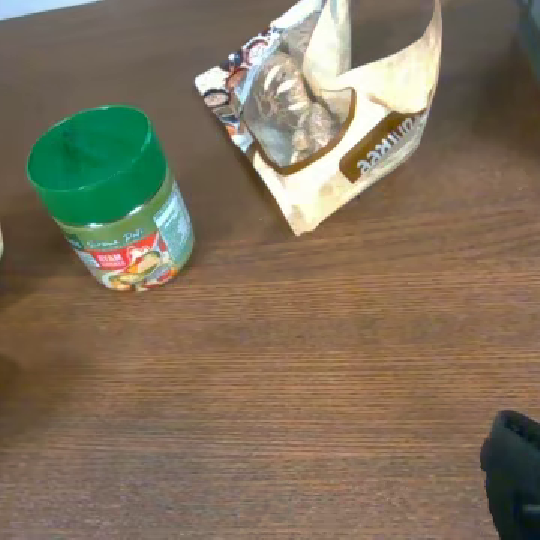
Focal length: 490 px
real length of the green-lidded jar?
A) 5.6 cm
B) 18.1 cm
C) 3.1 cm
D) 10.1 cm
D
